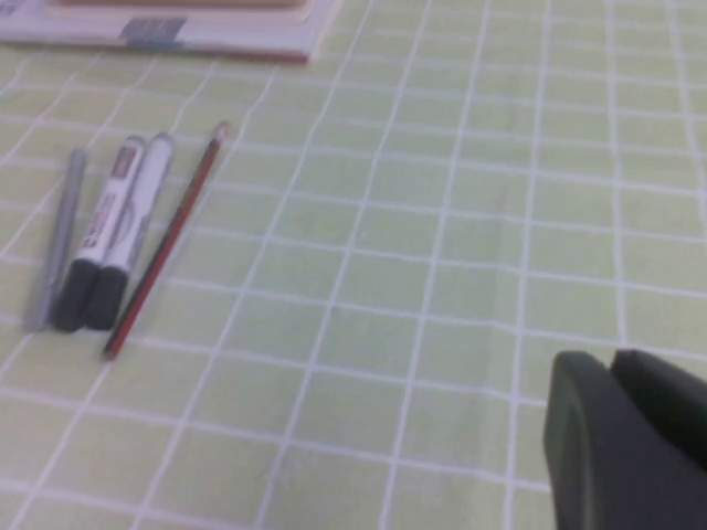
The spot at pixel <396, 341>: how much farther than the spot at pixel <99, 507>?
~54 millimetres.
The spot at pixel <133, 82>: how much farther than the spot at pixel <22, 452>?
~208 millimetres.
Looking at this photo, what's the depth of the spot at pixel <645, 349>?
~318 millimetres.
Not the pixel distance, the real one: how far is the spot at pixel <22, 452> from the spot at pixel <396, 341>?
~173 millimetres.
What's the distance from my viewpoint to the spot at pixel <140, 487>?
~276 millimetres.
